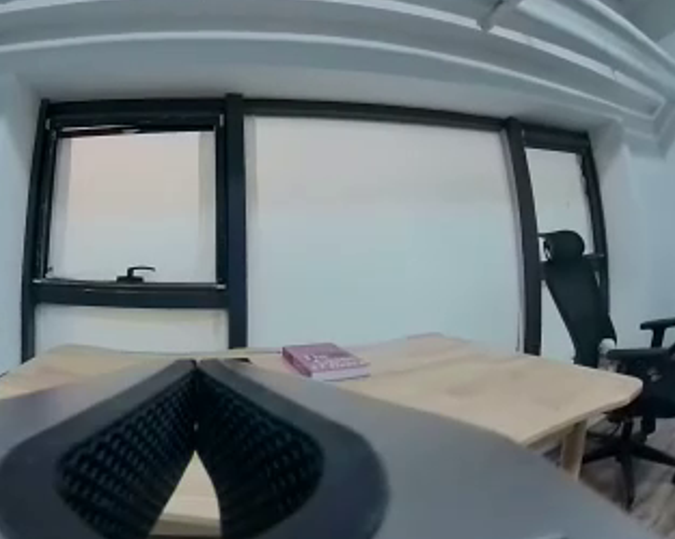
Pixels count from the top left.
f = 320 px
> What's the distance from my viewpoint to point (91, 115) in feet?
3.3 ft.
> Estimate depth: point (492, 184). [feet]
6.3 ft.
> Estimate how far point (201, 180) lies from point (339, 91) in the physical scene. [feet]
2.5 ft.
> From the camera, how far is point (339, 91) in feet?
4.5 ft.
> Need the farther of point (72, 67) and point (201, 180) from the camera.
Point (201, 180).
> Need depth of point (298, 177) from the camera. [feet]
4.8 ft.
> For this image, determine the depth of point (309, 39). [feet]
3.8 ft.
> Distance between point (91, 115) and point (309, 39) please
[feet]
3.4 ft.
